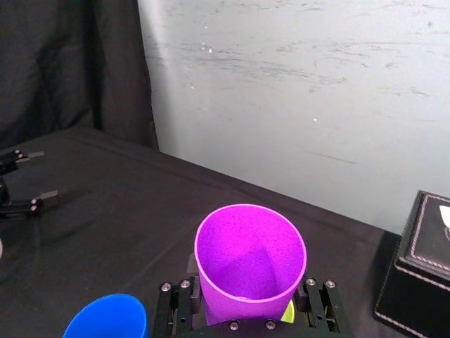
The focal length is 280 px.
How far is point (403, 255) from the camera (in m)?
0.248
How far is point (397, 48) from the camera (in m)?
0.507
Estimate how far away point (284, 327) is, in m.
0.118
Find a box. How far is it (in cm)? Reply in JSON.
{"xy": [413, 303], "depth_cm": 25.5}
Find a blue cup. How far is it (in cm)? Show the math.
Location: (114, 316)
Edges: (76, 315), (145, 315)
Size in the image = 145 - 76 = 69 px
Real size ≈ 5.8 cm
Distance from the camera = focal length * real size / size in the image = 280 * 5.8 / 69 = 23.5 cm
